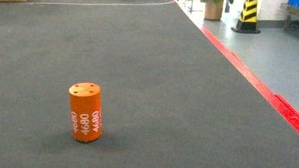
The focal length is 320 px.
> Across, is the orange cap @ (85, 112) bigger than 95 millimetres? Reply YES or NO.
NO.
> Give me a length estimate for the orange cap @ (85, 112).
87 millimetres.
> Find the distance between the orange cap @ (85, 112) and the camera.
442 millimetres.
